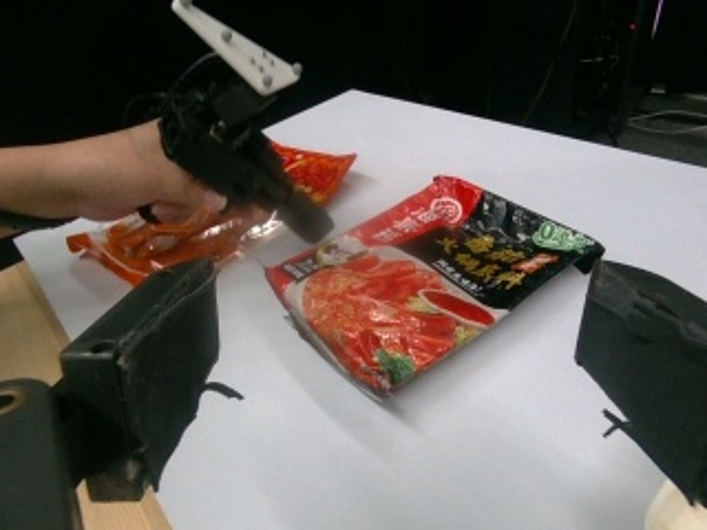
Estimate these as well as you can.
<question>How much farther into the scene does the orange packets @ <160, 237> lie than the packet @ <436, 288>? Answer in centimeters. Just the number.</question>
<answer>10.9</answer>
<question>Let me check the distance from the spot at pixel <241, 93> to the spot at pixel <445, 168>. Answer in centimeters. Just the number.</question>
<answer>25.7</answer>
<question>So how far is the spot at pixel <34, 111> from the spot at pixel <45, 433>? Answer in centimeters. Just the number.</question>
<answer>122.0</answer>
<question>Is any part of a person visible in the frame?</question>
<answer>Yes, a hand and forearm.</answer>
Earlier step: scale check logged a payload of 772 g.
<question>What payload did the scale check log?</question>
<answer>772 g</answer>
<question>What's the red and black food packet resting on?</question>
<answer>The white tabletop.</answer>
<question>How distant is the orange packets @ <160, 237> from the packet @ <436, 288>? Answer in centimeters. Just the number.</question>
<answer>25.8</answer>
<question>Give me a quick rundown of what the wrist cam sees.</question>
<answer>Two food packets are lying on a white tabletop, with black gripper jaws at the left and right edges. A person's hand with a black device strapped to it is over the packet at the back left. The background is mostly dark.</answer>
